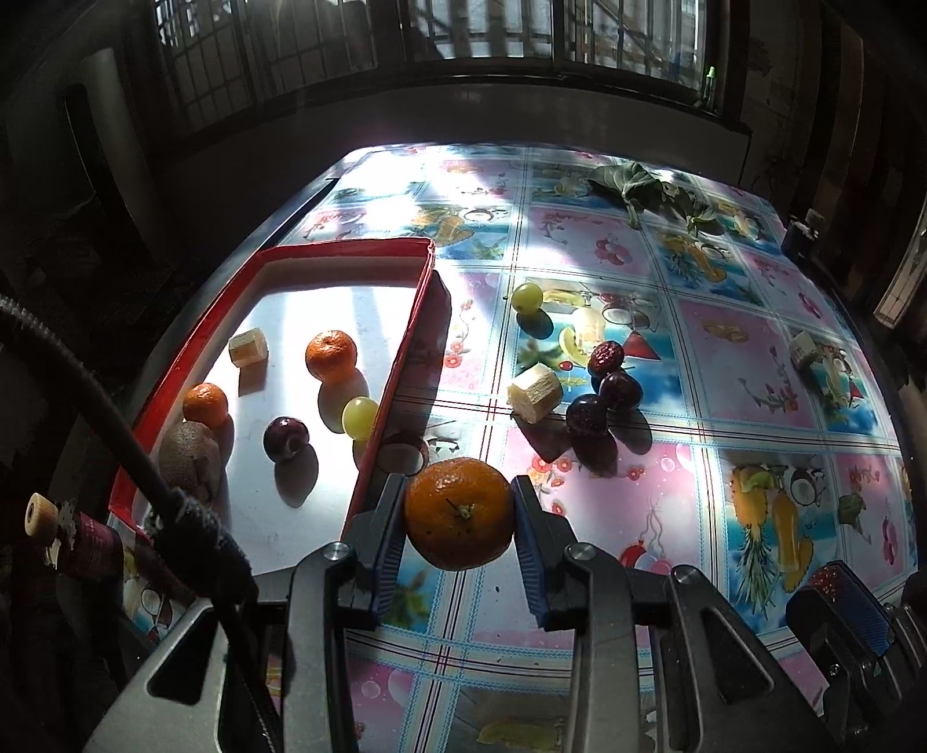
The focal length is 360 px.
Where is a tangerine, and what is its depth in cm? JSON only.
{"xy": [458, 522], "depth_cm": 9.7}
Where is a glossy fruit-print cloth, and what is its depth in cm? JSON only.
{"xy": [754, 377], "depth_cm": 21.9}
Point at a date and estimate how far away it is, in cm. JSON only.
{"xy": [606, 358], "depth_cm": 21.6}
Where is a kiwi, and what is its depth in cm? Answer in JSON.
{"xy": [190, 455], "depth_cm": 16.8}
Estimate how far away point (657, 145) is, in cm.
92.6
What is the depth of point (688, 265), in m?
0.305
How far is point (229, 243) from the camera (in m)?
1.420
